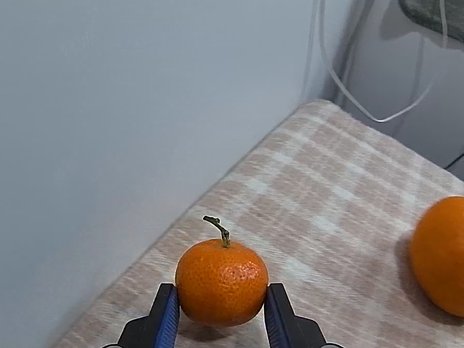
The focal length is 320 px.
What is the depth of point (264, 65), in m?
0.175
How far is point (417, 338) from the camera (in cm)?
13.8
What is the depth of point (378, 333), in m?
0.140
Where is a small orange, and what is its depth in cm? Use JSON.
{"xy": [221, 276], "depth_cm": 10.8}
